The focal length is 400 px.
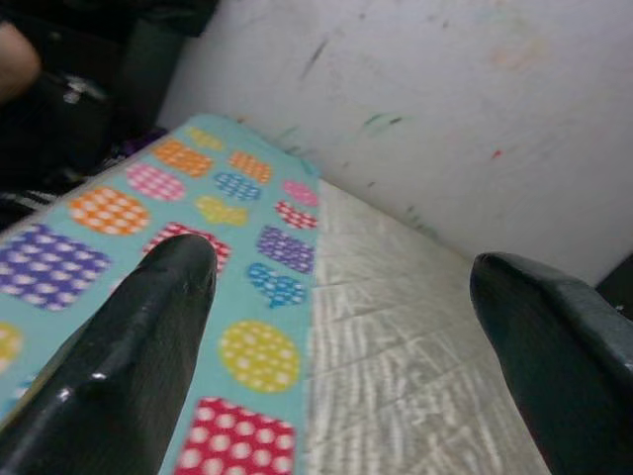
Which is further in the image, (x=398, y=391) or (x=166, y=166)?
(x=166, y=166)

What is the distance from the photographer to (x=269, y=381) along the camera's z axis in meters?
0.54

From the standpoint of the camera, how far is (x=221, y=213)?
830mm

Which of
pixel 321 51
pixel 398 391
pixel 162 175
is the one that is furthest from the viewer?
pixel 321 51

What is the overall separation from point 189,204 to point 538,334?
2.574ft

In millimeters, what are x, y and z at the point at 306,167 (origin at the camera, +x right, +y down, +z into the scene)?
(-50, -230, 1313)

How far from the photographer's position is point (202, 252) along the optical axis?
91 millimetres

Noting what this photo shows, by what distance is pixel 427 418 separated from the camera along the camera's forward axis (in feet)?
2.16

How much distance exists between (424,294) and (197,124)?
0.78 meters

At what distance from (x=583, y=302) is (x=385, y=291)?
34.95 inches

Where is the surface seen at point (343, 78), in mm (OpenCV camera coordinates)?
(71, -504, 1264)

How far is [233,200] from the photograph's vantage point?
2.947 ft

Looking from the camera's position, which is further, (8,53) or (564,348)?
(8,53)

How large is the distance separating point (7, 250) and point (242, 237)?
0.39 m

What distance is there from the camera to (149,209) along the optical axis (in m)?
0.71

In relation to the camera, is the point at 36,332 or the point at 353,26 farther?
the point at 353,26

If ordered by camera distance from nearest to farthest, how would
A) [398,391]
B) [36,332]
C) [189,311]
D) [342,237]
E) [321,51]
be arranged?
[189,311], [36,332], [398,391], [342,237], [321,51]

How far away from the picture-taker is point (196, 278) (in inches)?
3.30

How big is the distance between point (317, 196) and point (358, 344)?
58.1cm

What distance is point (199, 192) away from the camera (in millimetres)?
845

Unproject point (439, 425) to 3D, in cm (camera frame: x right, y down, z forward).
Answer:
(19.4, 30.7, 65.7)

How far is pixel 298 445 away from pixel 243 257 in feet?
1.17

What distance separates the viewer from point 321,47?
1223mm
